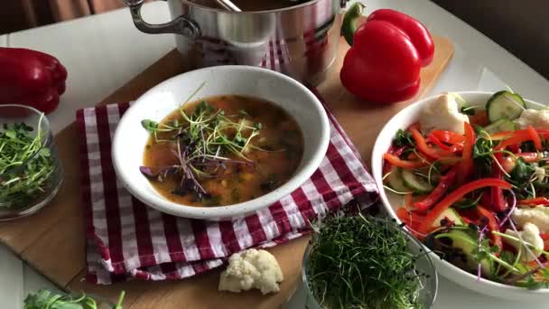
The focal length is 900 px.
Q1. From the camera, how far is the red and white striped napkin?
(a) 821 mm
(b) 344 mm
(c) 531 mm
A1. a

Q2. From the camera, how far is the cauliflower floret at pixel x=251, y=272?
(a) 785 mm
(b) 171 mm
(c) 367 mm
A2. a

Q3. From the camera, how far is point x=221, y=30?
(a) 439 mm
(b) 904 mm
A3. b

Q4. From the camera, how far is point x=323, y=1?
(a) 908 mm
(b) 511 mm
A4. a

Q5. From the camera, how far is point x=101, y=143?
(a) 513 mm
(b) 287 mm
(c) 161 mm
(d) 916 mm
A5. d

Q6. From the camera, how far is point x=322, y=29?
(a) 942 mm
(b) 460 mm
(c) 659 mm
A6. a

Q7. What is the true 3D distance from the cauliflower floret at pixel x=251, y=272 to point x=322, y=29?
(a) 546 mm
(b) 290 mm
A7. b

